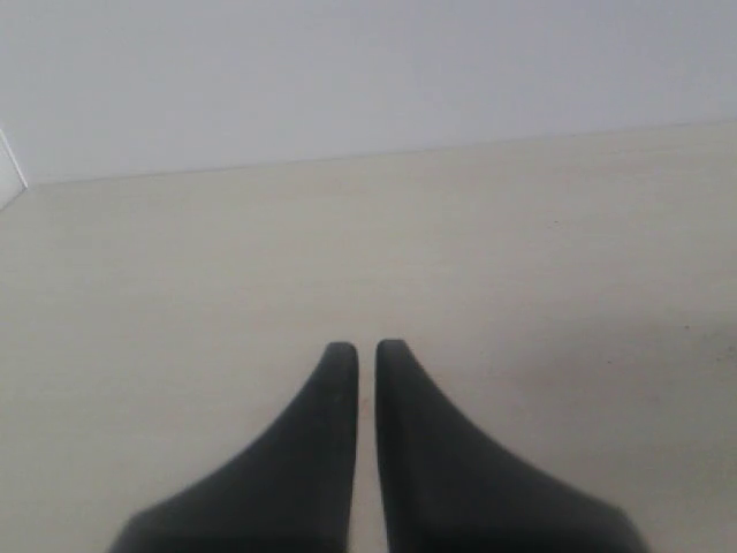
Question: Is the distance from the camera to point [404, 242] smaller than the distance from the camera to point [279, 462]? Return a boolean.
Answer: false

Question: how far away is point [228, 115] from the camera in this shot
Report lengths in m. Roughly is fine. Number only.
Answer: 0.66

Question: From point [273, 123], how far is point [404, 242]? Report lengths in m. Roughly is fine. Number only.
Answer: 0.26

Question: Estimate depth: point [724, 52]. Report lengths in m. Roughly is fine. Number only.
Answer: 0.62

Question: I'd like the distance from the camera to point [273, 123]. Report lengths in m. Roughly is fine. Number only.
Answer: 0.67

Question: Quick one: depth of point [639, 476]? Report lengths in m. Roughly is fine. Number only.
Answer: 0.29

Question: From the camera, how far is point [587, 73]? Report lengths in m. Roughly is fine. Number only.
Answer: 0.63

